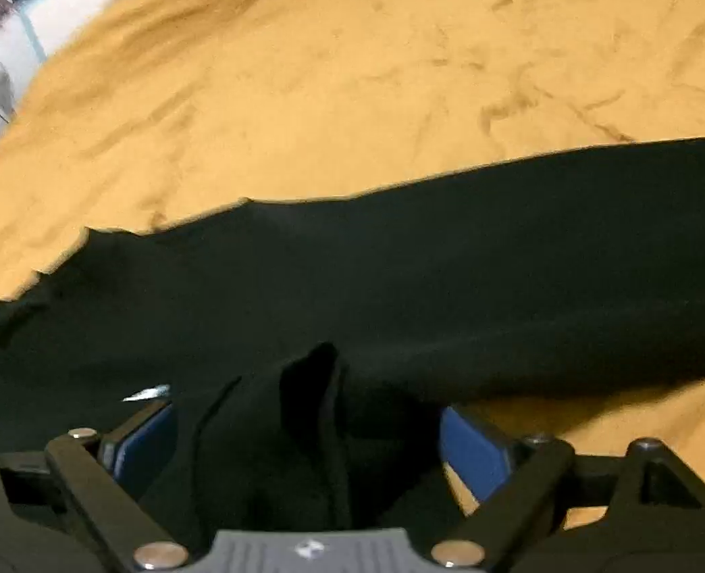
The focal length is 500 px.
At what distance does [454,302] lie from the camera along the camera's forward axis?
0.233 m

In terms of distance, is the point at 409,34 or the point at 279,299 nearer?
the point at 279,299

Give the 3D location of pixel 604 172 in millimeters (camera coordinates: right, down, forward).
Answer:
(143, -64, 257)

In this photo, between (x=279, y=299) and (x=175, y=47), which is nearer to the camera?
(x=279, y=299)

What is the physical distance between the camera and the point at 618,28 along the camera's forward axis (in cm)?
41.4

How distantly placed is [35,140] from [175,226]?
95.7 centimetres

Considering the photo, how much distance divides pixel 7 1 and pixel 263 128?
1.712m

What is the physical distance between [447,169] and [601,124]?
11.4 centimetres

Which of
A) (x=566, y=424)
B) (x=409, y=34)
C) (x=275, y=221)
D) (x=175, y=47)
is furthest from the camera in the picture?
(x=175, y=47)

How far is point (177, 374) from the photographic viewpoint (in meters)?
0.267

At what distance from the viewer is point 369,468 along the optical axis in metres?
0.167

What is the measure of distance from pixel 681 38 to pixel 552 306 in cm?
35.6

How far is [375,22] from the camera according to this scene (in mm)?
703

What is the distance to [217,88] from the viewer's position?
2.454ft

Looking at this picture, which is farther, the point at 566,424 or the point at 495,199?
the point at 495,199

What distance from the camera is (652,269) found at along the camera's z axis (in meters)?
0.206

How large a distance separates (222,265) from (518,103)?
0.250m

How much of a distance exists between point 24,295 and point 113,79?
0.981 metres

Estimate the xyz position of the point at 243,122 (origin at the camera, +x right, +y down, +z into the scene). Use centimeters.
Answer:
(-12.3, -18.9, 55.2)

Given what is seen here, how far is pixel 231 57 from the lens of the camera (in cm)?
88.0

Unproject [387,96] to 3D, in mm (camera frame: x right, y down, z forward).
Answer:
(35, -176, 449)

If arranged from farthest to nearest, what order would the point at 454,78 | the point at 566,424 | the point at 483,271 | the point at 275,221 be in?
the point at 454,78, the point at 275,221, the point at 483,271, the point at 566,424

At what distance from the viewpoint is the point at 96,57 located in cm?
116.8
